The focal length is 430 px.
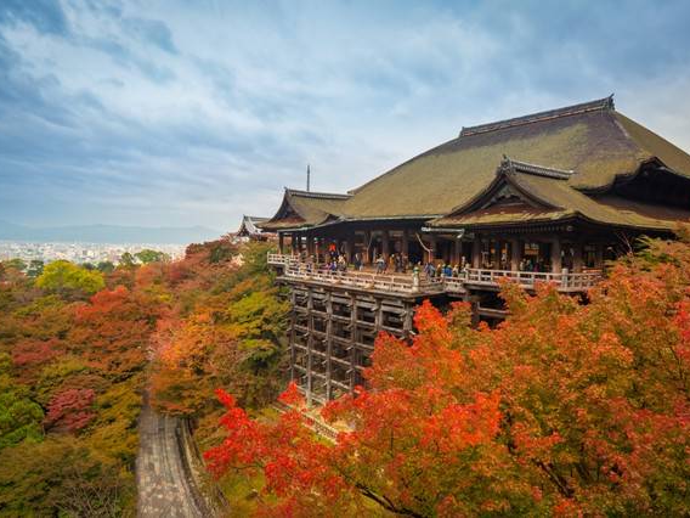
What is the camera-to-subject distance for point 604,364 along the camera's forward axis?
916 cm

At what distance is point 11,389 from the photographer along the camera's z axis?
20.2m

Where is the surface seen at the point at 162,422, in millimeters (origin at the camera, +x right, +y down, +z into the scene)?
(-11697, 10468, 27977)

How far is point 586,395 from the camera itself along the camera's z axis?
30.3 ft

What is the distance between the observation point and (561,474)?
9756mm

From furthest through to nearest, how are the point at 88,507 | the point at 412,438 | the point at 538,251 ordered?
the point at 538,251 → the point at 88,507 → the point at 412,438

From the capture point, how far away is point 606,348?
8.85 m

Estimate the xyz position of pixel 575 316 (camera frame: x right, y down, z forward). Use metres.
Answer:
(6.03, 1.51, 11.19)

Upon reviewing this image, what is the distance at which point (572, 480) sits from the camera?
8886 mm

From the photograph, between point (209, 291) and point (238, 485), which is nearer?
point (238, 485)

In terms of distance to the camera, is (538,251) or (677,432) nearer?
(677,432)

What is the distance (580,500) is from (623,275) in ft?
26.7

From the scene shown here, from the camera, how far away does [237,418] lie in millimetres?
12361

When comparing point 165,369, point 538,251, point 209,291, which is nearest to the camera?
point 538,251

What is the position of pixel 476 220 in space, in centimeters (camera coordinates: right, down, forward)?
(576, -167, 1876)

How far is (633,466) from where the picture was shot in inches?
288

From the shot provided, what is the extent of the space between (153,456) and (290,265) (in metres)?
13.3

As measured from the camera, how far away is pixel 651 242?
54.8 feet

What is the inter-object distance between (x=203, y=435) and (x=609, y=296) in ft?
69.0

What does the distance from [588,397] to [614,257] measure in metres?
14.3

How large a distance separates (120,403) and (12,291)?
2447 centimetres

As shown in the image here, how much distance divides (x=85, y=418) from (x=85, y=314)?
8.00 metres

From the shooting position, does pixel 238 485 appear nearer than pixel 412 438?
No
